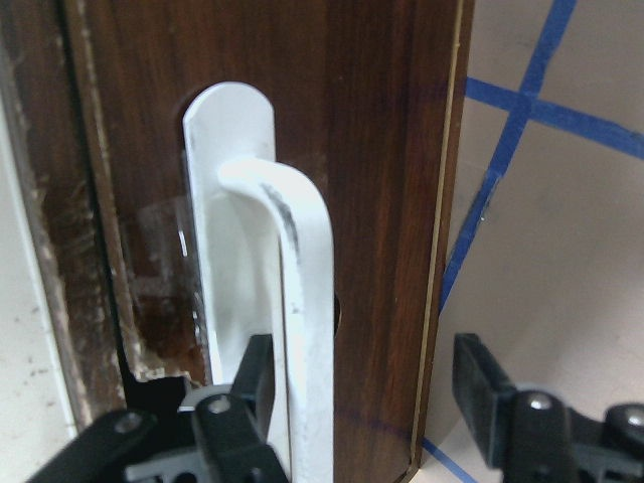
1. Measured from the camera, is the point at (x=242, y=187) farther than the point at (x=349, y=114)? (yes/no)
no
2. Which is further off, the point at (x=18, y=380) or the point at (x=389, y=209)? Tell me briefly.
Looks like the point at (x=389, y=209).
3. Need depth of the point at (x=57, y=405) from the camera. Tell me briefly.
13.1 centimeters from the camera.
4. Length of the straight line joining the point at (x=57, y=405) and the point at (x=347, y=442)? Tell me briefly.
They're about 16.1 centimeters apart.
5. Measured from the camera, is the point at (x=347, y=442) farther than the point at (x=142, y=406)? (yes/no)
yes
